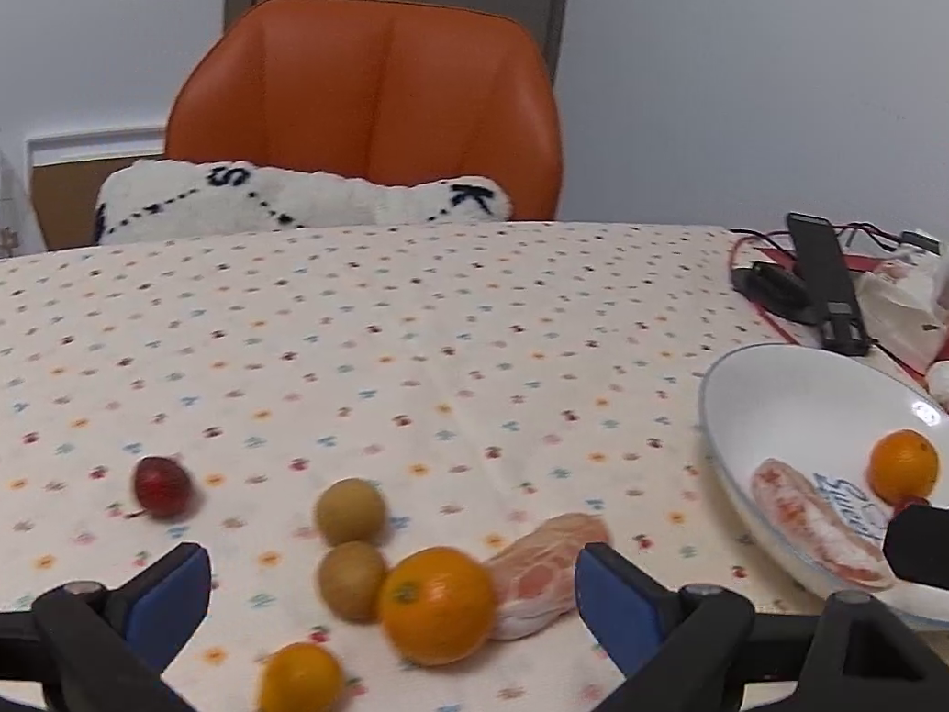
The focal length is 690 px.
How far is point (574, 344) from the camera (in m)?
0.395
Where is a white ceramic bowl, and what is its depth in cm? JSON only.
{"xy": [813, 409], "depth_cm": 33.8}
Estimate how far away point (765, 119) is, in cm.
105.3
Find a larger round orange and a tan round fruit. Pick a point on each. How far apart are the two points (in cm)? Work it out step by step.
Larger round orange: pixel (436, 600), depth ~ 20.7 cm
Tan round fruit: pixel (349, 574), depth ~ 22.0 cm
Offset across the image ~ 2.8 cm
Depth offset = 22.0 - 20.7 = 1.3 cm
Straight-line distance = sqrt(offset across the image**2 + depth offset**2) = sqrt(2.8**2 + 1.3**2) = 3.1 cm
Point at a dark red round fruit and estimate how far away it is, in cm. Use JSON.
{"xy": [161, 483], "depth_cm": 25.1}
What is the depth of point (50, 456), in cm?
27.9
